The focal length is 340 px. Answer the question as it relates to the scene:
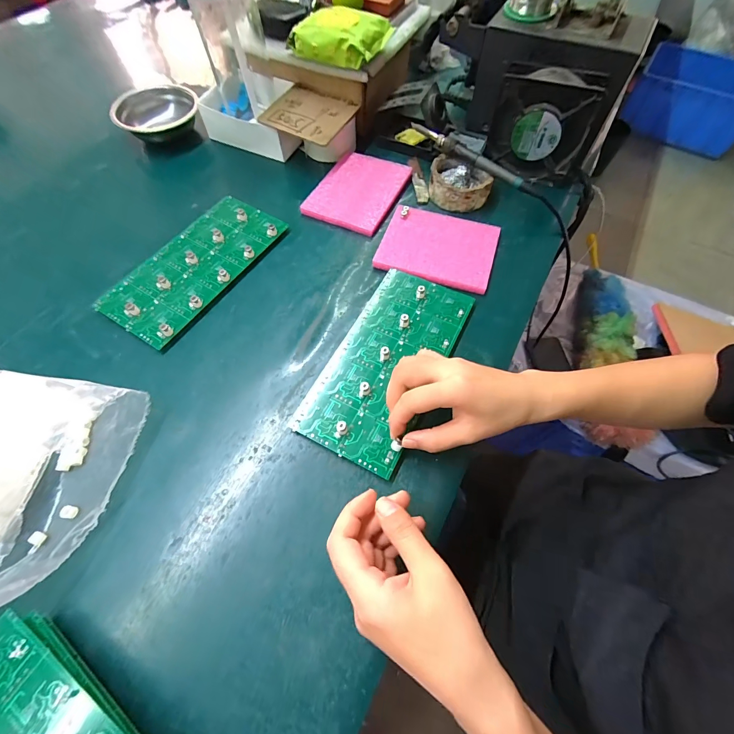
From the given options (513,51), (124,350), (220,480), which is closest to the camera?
(220,480)

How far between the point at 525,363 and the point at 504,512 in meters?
0.41

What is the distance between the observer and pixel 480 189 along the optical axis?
449 mm

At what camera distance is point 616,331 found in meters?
0.74

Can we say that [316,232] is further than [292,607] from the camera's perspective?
Yes

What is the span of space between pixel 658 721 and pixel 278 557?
25.8 cm

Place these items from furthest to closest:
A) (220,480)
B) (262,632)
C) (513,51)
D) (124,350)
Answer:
(513,51) > (124,350) > (220,480) > (262,632)

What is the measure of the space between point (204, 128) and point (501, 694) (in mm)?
772

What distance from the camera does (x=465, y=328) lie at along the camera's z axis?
0.38 m

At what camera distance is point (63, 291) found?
41.1cm

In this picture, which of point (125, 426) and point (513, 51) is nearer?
point (125, 426)

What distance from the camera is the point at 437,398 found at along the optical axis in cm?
26.8

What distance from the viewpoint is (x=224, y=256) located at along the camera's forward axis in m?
0.43

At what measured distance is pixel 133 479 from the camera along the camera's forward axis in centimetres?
30.2

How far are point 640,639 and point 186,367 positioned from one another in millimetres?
431

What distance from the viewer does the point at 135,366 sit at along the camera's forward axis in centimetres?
35.6

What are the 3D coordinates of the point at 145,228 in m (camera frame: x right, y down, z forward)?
(-0.298, -0.186, 0.461)

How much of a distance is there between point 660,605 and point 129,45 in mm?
1728

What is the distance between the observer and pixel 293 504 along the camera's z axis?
301 millimetres

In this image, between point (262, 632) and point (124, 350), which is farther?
point (124, 350)

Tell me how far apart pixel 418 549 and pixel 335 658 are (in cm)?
11.7

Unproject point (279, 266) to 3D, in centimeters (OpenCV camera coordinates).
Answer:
(-10.9, -12.6, 42.8)

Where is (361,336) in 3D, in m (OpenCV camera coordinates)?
(-0.006, -0.033, 0.370)
